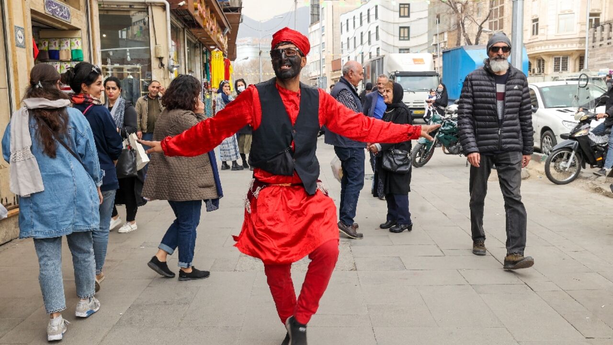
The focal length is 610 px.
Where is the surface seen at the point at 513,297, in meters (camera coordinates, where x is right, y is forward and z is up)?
(1.54, 4.50, -0.93)

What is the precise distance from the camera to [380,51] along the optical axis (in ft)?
223

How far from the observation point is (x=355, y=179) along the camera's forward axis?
6.57m

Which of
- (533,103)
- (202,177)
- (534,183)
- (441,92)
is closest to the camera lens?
(202,177)

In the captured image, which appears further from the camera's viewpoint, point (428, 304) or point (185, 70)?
point (185, 70)

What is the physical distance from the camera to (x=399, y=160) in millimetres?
6699

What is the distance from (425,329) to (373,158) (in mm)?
4469

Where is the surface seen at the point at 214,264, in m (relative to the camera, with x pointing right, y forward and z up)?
(-0.84, 5.52, -0.84)

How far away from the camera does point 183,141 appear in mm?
3613

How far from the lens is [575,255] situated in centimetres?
567

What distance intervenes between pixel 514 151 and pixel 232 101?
2.87m

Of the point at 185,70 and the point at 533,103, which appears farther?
the point at 185,70

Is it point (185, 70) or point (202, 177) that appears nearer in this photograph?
point (202, 177)

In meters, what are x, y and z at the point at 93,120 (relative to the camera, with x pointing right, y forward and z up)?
(-1.69, 4.79, 0.41)

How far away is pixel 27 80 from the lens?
688 centimetres

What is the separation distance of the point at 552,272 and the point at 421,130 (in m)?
2.31

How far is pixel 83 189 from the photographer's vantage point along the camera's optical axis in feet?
13.0

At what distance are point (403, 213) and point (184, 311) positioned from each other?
10.4 ft

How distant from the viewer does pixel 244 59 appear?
48562 mm

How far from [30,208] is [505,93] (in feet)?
12.6

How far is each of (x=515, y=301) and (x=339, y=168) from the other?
9.67ft

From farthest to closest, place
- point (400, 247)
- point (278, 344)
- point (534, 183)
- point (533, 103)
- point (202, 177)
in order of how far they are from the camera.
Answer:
point (533, 103) > point (534, 183) > point (400, 247) > point (202, 177) > point (278, 344)

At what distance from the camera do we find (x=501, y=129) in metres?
5.26
